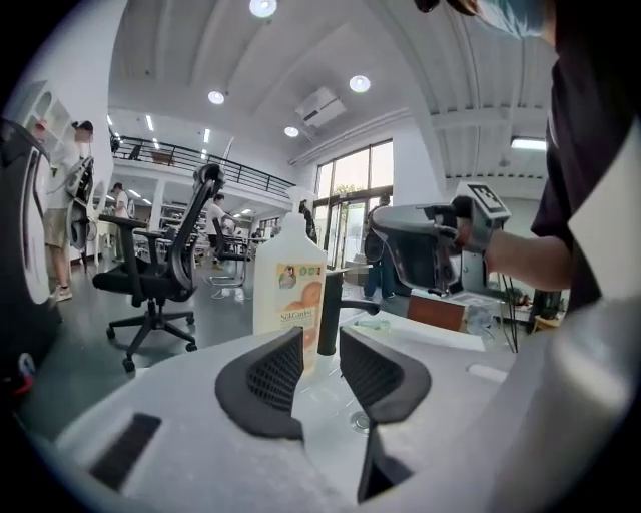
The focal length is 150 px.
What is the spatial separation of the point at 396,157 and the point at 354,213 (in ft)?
7.105

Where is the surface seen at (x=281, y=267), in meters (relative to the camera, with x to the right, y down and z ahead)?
(-0.048, 0.017, 0.186)

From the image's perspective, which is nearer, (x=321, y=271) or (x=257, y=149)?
(x=321, y=271)

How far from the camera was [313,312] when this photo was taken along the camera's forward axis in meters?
0.218

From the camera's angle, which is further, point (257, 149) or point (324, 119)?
point (257, 149)

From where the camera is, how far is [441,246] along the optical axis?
165mm

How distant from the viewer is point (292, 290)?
0.642 feet

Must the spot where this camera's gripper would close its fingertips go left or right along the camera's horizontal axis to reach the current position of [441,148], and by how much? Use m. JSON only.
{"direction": "right", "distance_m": 1.846}

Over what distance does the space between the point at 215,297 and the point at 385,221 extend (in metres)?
2.009

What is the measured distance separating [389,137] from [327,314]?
18.635 feet

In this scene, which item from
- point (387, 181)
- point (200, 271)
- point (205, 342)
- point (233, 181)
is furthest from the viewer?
point (233, 181)

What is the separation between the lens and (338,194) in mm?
5434

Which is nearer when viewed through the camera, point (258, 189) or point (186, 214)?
point (186, 214)

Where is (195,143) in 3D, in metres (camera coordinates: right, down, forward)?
(-5.260, -4.650, 4.446)

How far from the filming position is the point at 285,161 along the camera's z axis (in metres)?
6.303

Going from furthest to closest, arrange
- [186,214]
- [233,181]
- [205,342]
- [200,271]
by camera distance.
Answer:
[233,181] > [200,271] > [205,342] > [186,214]

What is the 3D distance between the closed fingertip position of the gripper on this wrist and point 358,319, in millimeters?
387

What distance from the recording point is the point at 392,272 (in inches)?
107.95

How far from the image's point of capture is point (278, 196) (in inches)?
242.39

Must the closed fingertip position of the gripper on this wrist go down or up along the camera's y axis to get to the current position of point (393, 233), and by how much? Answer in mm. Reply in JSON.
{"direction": "up", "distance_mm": 81}

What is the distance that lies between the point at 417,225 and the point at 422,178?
4123 mm

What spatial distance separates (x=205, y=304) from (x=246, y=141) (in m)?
6.468

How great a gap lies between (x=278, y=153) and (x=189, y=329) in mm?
7237

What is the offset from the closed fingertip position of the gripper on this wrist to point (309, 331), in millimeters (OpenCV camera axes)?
(-23, 67, 107)

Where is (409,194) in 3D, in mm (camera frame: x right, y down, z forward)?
(2226, -1458, 3311)

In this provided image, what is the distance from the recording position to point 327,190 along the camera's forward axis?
19.420ft

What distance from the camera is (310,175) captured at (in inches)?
245.32
